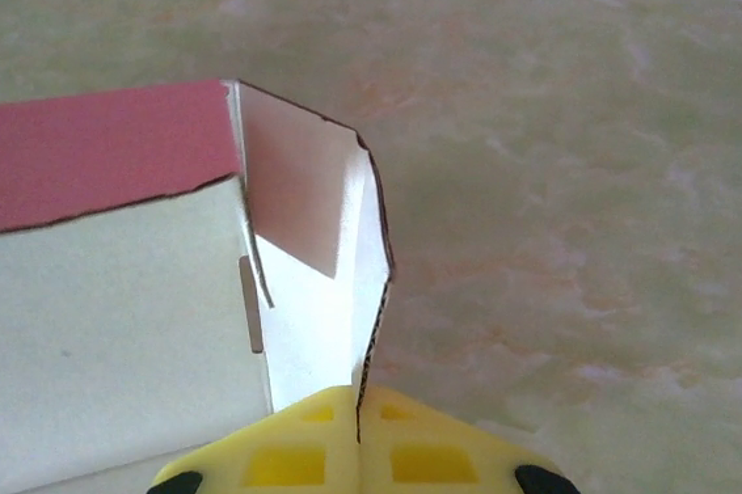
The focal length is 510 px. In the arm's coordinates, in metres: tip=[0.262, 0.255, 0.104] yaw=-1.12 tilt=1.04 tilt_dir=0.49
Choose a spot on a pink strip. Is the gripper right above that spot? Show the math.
Pink strip: at (163, 131)
Where the gripper would land: (380, 480)
Offset right in the image ~ -0.029 m
Offset up in the image ~ 0.037 m
Image right, in the arm's axes = (cos(yaw), sin(yaw)) = (cos(-1.12), sin(-1.12)) = (0.436, -0.900)
Image up, in the arm's axes = (-sin(yaw), cos(yaw)) = (0.900, 0.436)
Move = offset right * image right + offset up * image up = -0.029 * (0.436, -0.900) + 0.037 * (0.900, 0.436) = (0.021, 0.042) m
Target = tip + move = (0.262, 0.255) + (0.021, 0.042) = (0.283, 0.297) m
Length of the move = sqrt(0.021**2 + 0.042**2) = 0.047 m
Lined up (within 0.02 m)? 0.047 >= 0.02, so no
